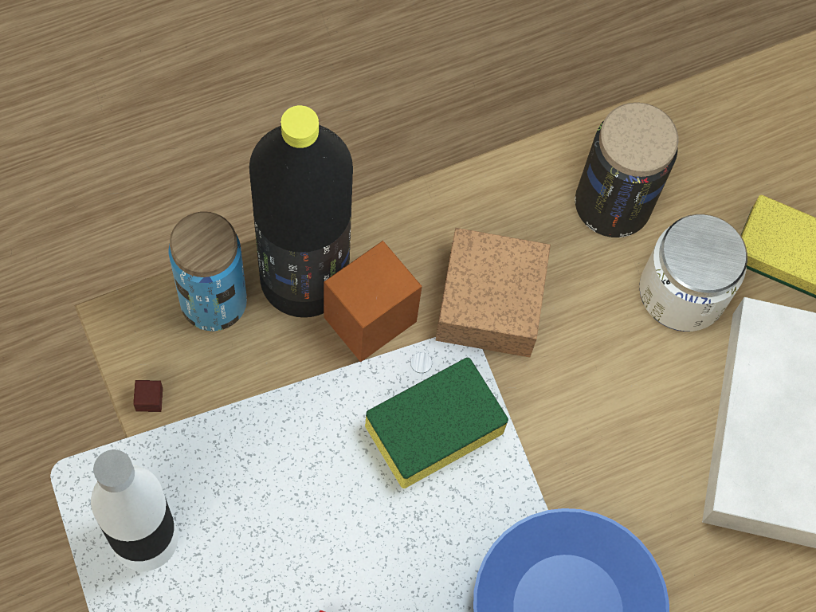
Measure the width of the jar @ column 693, row 272 from the image.
[1] 0.18 m
[2] 0.09 m
[3] 0.36 m
=> 2
Guess how far the block @ column 371, row 300 is from the lens.
[1] 2.79 m
[2] 1.40 m
[3] 0.70 m
[4] 5.58 m
=> 2
The jar @ column 693, row 272 and the block @ column 371, row 300: distance?
[1] 0.30 m
[2] 0.17 m
=> 1
